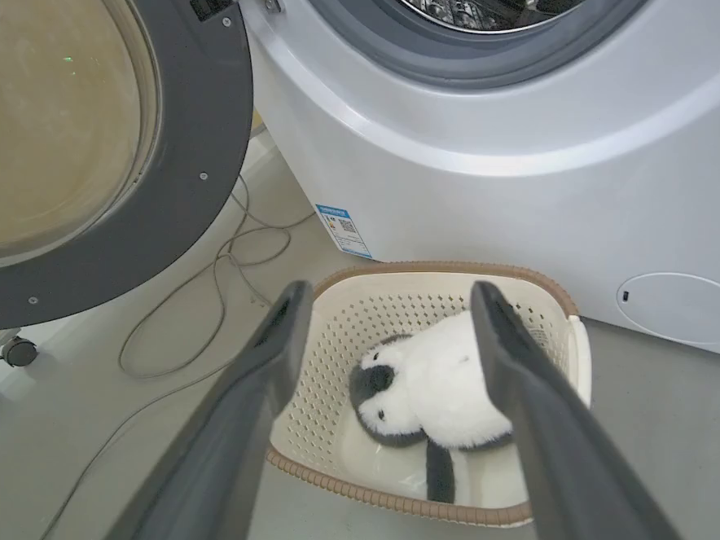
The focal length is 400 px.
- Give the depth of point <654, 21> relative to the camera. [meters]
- 0.238 meters
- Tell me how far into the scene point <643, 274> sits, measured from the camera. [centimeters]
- 36.6 centimeters
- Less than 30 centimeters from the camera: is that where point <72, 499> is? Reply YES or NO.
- NO
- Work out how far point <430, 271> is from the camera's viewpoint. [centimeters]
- 45.2 centimeters
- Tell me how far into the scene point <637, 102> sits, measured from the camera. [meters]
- 0.277 meters
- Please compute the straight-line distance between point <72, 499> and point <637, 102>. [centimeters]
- 86.0 centimeters
